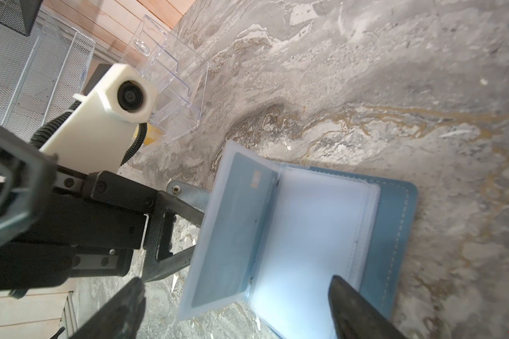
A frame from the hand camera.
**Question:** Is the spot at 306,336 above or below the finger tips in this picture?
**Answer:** below

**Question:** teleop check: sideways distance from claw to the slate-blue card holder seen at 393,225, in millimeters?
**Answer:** right 78

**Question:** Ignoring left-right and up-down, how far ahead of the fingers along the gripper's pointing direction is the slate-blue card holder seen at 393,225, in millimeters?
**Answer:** 15

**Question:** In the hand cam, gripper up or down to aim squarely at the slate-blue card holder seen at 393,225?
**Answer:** up

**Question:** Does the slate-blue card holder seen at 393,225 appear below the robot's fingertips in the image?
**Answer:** no

